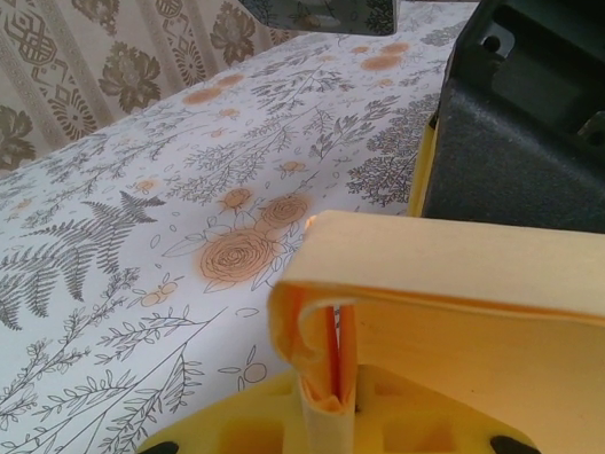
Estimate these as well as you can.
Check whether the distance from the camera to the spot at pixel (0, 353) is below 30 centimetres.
Yep.

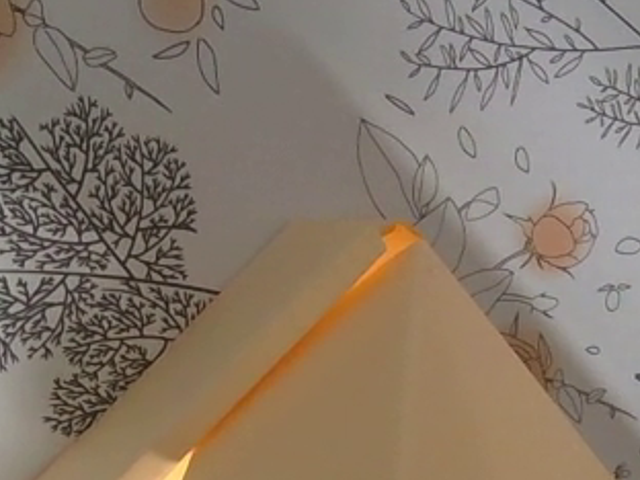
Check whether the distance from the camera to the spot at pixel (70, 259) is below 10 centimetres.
Nope.

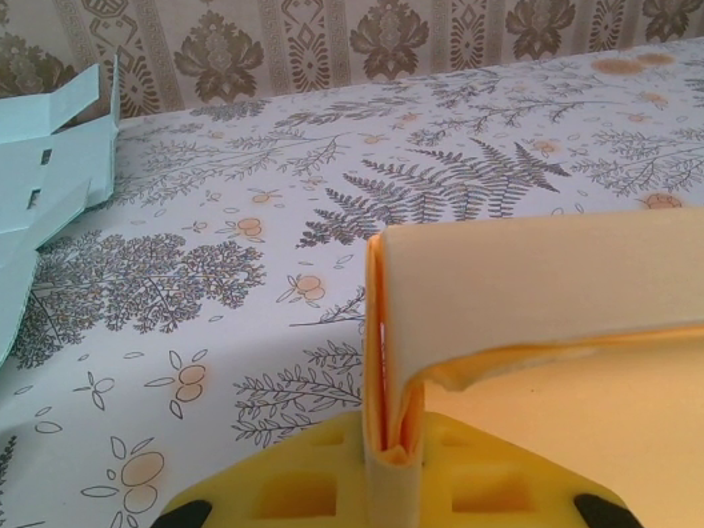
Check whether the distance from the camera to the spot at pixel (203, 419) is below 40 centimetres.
Yep.

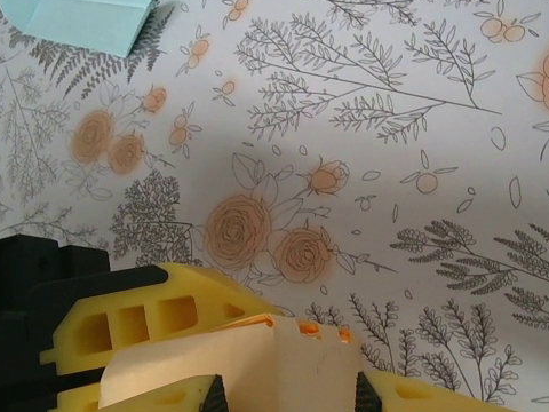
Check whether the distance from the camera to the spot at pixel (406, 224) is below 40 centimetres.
Yep.

